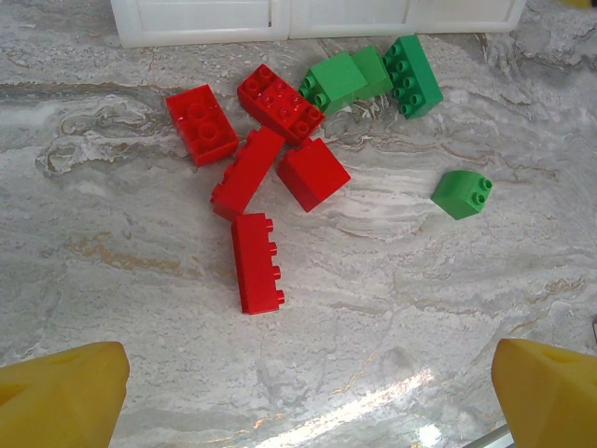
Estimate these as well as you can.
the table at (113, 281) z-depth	234 mm.
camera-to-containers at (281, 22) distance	273 mm.
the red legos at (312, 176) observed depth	257 mm.
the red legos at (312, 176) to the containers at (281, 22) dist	121 mm.
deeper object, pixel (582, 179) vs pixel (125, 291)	Pixel (582, 179).
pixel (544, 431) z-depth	74 mm.
